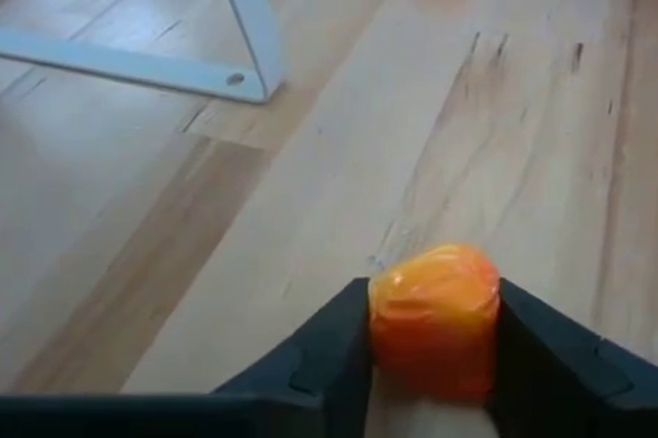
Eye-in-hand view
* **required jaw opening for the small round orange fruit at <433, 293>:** 23 millimeters.
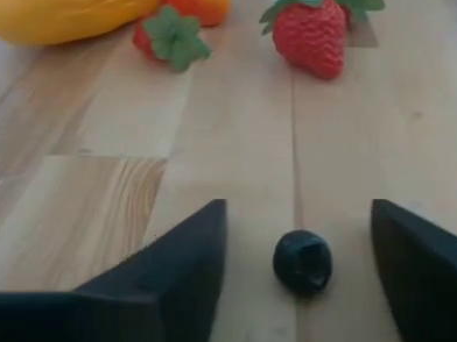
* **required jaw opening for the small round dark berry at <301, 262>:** 16 millimeters.
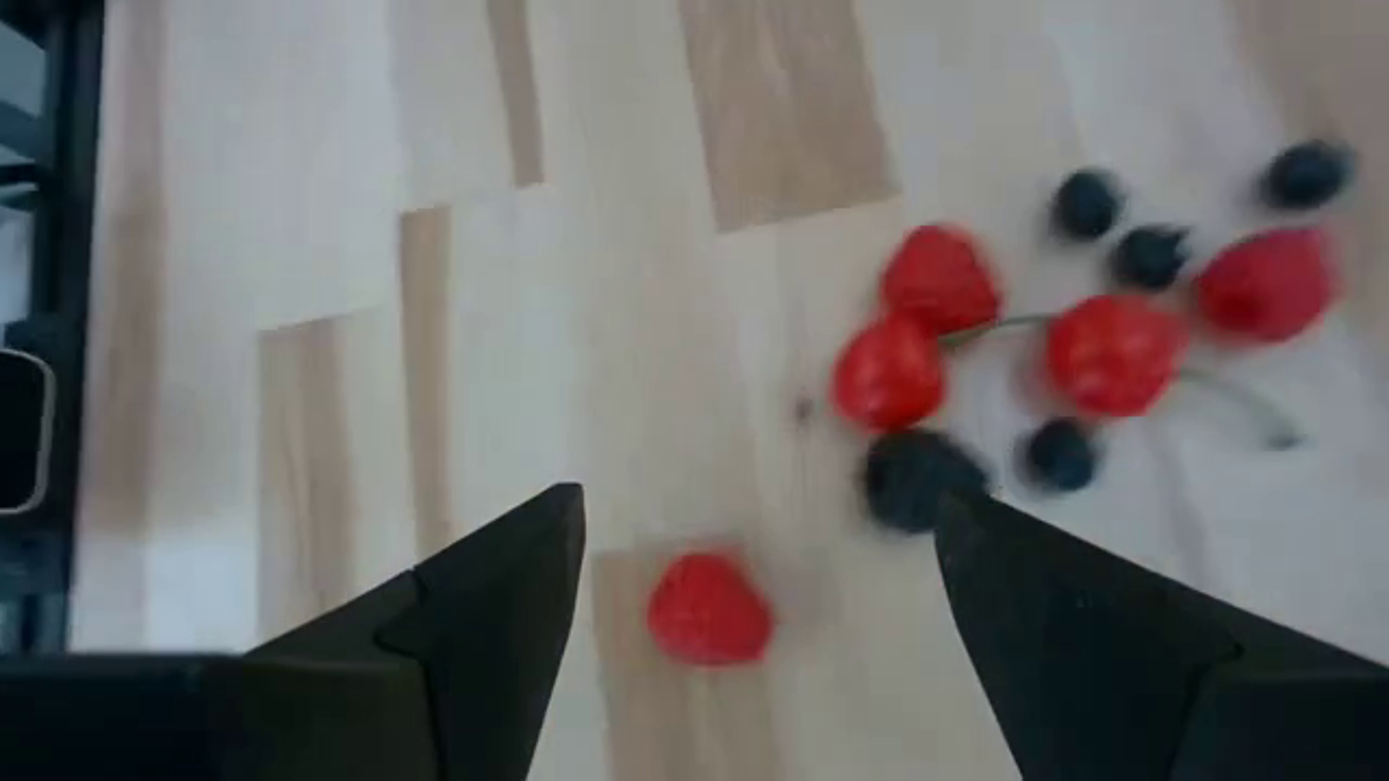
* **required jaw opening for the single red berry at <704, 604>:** 26 millimeters.
